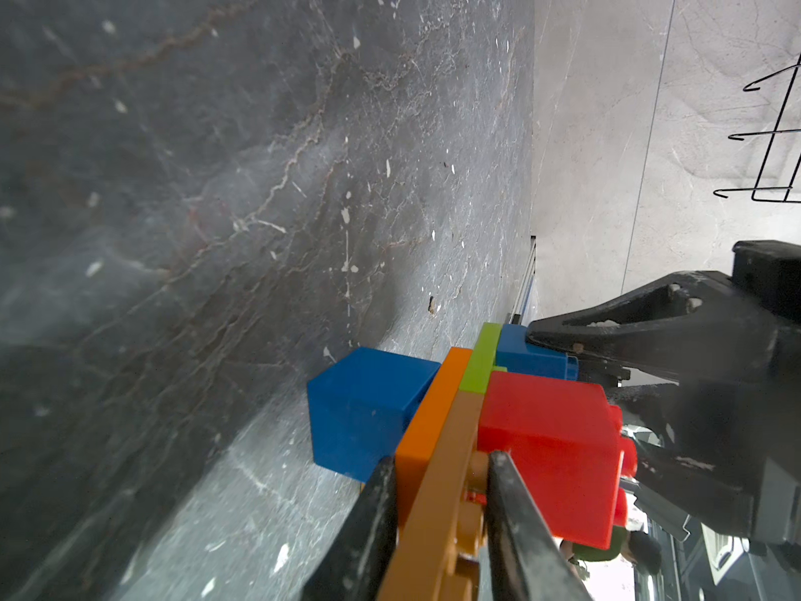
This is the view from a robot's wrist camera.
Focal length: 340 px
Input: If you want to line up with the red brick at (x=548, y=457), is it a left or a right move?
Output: Right, I think.
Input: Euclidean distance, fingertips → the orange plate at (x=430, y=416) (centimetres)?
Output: I estimate 1.7 centimetres.
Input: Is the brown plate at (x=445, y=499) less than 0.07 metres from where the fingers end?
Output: yes
